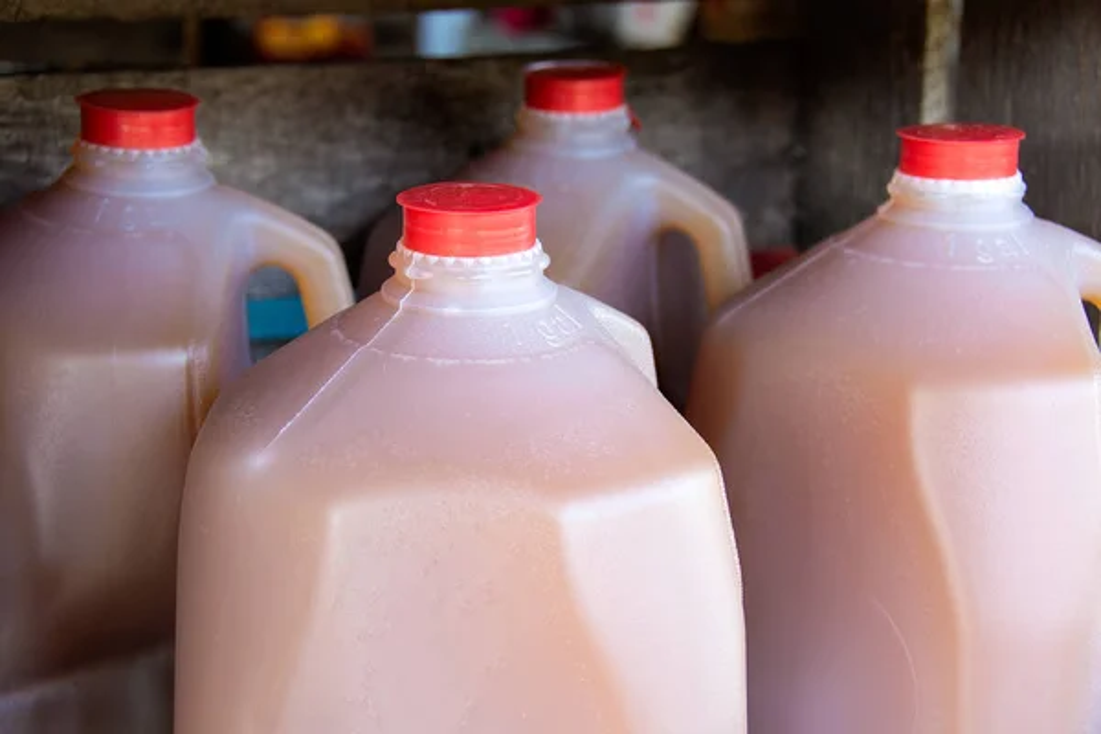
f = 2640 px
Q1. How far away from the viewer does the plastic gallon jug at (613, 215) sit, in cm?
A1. 96.6

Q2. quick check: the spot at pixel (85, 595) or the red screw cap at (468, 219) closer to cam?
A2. red screw cap at (468, 219)

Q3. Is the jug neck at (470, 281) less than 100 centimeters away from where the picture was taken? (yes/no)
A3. Yes

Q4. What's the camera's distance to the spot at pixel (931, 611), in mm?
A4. 822

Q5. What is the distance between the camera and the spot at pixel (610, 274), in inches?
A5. 38.2

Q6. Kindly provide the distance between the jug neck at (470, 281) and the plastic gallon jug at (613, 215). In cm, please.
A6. 23.1

